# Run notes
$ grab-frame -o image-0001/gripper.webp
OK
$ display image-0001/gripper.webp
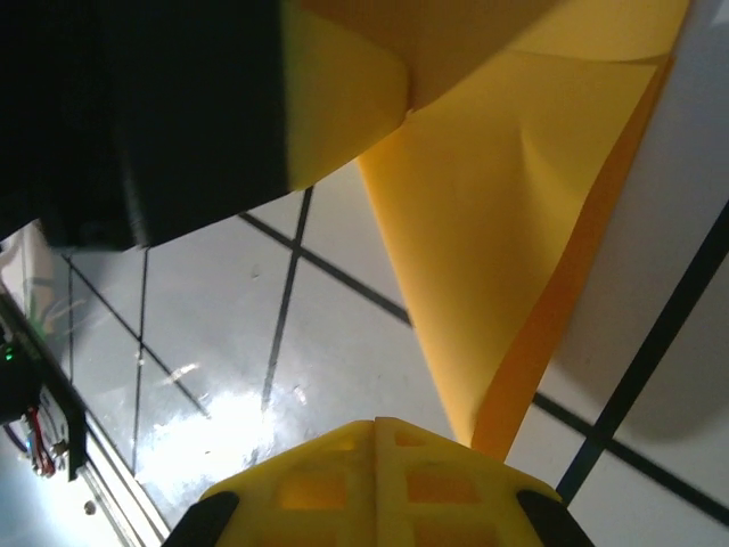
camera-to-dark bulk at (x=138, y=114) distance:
8.1 centimetres
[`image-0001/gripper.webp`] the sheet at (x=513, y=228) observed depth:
9.8 centimetres
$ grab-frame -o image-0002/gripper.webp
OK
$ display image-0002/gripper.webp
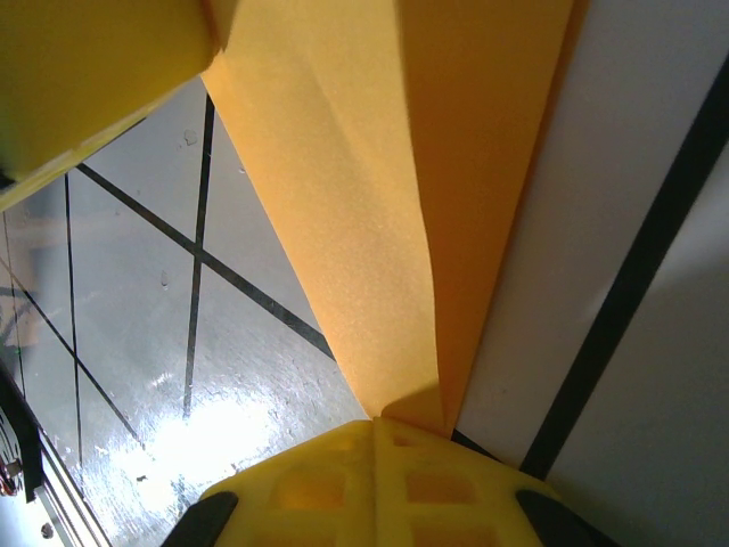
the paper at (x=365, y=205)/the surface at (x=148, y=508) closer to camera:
the paper at (x=365, y=205)
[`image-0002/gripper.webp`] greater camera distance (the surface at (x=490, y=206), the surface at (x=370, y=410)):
the surface at (x=370, y=410)
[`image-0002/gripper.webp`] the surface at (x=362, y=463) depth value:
7.2 centimetres
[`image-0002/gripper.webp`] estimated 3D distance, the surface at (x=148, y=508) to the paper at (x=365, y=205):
18.9 centimetres
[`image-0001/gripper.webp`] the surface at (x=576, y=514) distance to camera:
10.2 centimetres
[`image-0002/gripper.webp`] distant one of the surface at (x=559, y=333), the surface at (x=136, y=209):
the surface at (x=136, y=209)
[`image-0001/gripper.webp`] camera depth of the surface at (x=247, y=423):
18.6 centimetres
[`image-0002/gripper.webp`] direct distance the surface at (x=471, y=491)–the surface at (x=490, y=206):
4.3 centimetres
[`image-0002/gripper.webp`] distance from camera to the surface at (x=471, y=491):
6.7 centimetres
